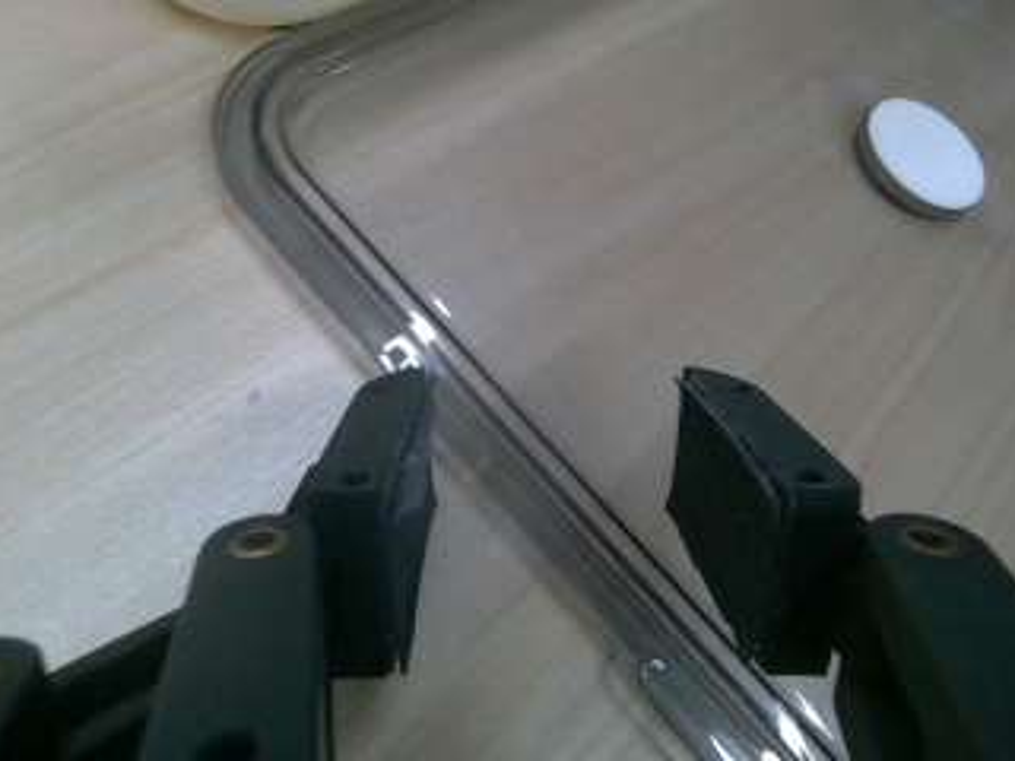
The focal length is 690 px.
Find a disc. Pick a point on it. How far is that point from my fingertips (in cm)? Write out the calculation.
Where the fingertips would meet: pixel (551, 420), depth ≈ 11.2 cm
Disc: pixel (921, 153), depth ≈ 17.5 cm
Ahead = object depth - fingertip depth = 17.5 - 11.2 = 6.3 cm
Right of the fingertips ≈ 10.1 cm
Down from the fingertips ≈ -6.5 cm
Straight-line distance = sqrt(ahead^2 + right^2 + down^2) = sqrt(6.3^2 + 10.1^2 + (-6.5)^2) = 13.6 cm
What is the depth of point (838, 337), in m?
0.150
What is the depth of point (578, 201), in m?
0.143
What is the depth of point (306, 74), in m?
0.136
